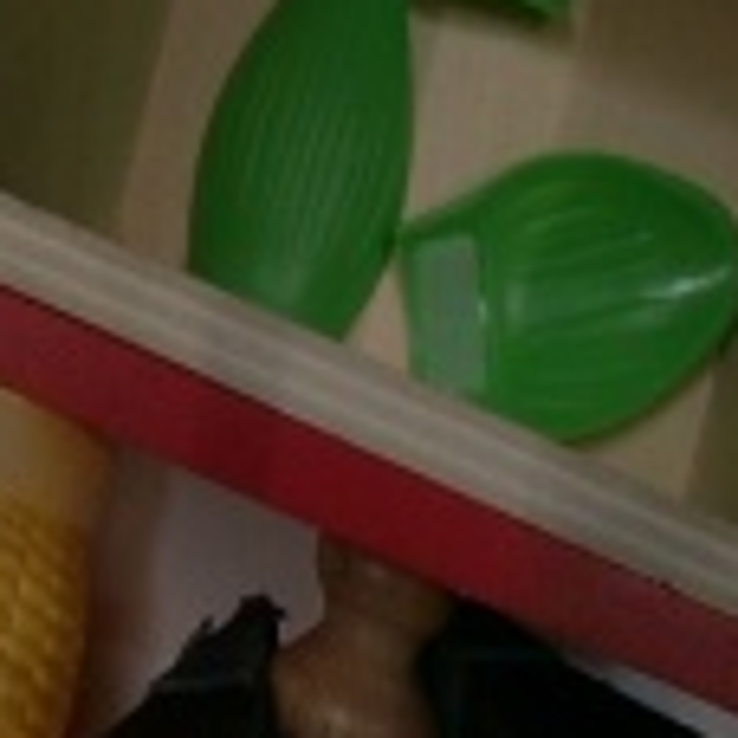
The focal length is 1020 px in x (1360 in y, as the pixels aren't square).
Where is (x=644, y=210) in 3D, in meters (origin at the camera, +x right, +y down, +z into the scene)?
(0.043, -0.018, 0.166)

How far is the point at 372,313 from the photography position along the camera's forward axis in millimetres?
165

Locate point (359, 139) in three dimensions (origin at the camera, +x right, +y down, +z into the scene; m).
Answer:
(-0.002, -0.026, 0.161)

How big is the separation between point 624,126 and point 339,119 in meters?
0.049

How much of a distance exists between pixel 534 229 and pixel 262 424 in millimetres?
84

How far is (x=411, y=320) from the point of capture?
0.540 feet

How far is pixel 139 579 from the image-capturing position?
17.1 cm

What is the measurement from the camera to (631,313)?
164mm

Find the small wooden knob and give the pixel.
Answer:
[365,695]

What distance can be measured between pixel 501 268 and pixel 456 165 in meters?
0.018

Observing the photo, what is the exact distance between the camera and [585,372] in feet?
0.536

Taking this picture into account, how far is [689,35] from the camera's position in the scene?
0.177 m

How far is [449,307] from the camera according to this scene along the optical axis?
16.4 cm

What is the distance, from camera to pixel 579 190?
0.165 m

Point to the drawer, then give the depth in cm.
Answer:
(488,100), 17.5 cm

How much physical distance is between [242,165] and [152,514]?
0.155 feet
